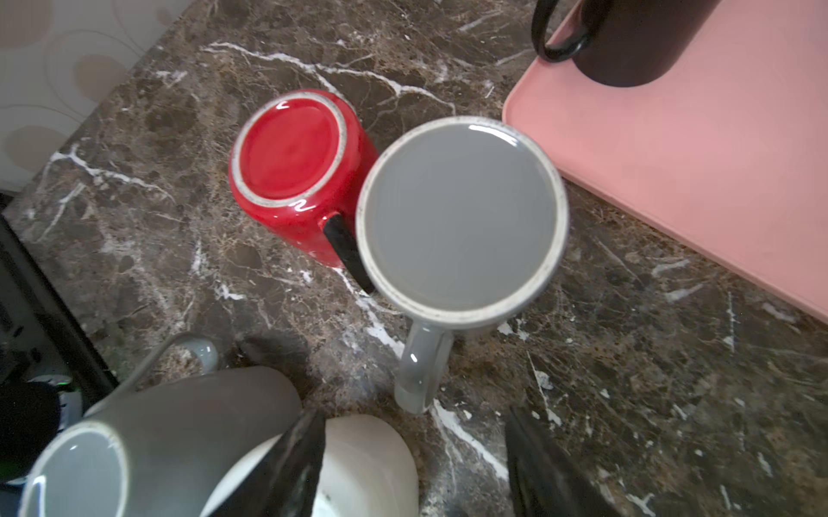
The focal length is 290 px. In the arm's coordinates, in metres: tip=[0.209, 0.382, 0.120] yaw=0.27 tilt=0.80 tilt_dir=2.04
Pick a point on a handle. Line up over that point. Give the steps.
Handle: pixel (343, 243)
Going straight down, the gripper lands at: (443, 388)
Gap right in the picture ≈ -0.045 m
Gap up in the picture ≈ 0.075 m
Picture right, in the arm's axes = (cos(yaw), sin(yaw)) = (cos(0.27), sin(0.27)) = (0.964, 0.267)
Picture up, in the arm's axes = (-sin(yaw), cos(yaw)) = (-0.267, 0.964)
Move = gap right × picture right + gap up × picture up = -0.045 × (0.964, 0.267) + 0.075 × (-0.267, 0.964) = (-0.063, 0.060) m
New position = tip + move = (0.209, 0.382) + (-0.063, 0.060) = (0.146, 0.442) m
Distance to move = √((-0.063)² + 0.060²) = 0.087 m
Lined up before the move (within 0.02 m)? 0.087 ≥ 0.02, so no
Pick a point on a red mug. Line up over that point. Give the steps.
Red mug: pixel (303, 157)
Going straight down, the gripper lands at: (443, 388)
Gap right in the picture ≈ -0.063 m
Gap up in the picture ≈ 0.116 m
Picture right, in the arm's axes = (cos(yaw), sin(yaw)) = (cos(0.27), sin(0.27)) = (0.964, 0.267)
Picture up, in the arm's axes = (-sin(yaw), cos(yaw)) = (-0.267, 0.964)
Move = gap right × picture right + gap up × picture up = -0.063 × (0.964, 0.267) + 0.116 × (-0.267, 0.964) = (-0.092, 0.095) m
New position = tip + move = (0.209, 0.382) + (-0.092, 0.095) = (0.117, 0.477) m
Distance to move = √((-0.092)² + 0.095²) = 0.132 m
Lined up before the move (within 0.02 m)? 0.132 ≥ 0.02, so no
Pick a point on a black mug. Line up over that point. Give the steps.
Black mug: pixel (631, 38)
Going straight down, the gripper lands at: (443, 388)
Gap right in the picture ≈ 0.137 m
Gap up in the picture ≈ 0.208 m
Picture right, in the arm's axes = (cos(yaw), sin(yaw)) = (cos(0.27), sin(0.27)) = (0.964, 0.267)
Picture up, in the arm's axes = (-sin(yaw), cos(yaw)) = (-0.267, 0.964)
Move = gap right × picture right + gap up × picture up = 0.137 × (0.964, 0.267) + 0.208 × (-0.267, 0.964) = (0.077, 0.237) m
New position = tip + move = (0.209, 0.382) + (0.077, 0.237) = (0.286, 0.619) m
Distance to move = √(0.077² + 0.237²) = 0.249 m
Lined up before the move (within 0.02 m)? 0.249 ≥ 0.02, so no
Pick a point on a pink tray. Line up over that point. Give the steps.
Pink tray: pixel (703, 147)
Going straight down, the gripper lands at: (443, 388)
Gap right in the picture ≈ 0.187 m
Gap up in the picture ≈ 0.147 m
Picture right, in the arm's axes = (cos(yaw), sin(yaw)) = (cos(0.27), sin(0.27)) = (0.964, 0.267)
Picture up, in the arm's axes = (-sin(yaw), cos(yaw)) = (-0.267, 0.964)
Move = gap right × picture right + gap up × picture up = 0.187 × (0.964, 0.267) + 0.147 × (-0.267, 0.964) = (0.141, 0.192) m
New position = tip + move = (0.209, 0.382) + (0.141, 0.192) = (0.350, 0.574) m
Distance to move = √(0.141² + 0.192²) = 0.238 m
Lined up before the move (within 0.02 m)? 0.238 ≥ 0.02, so no
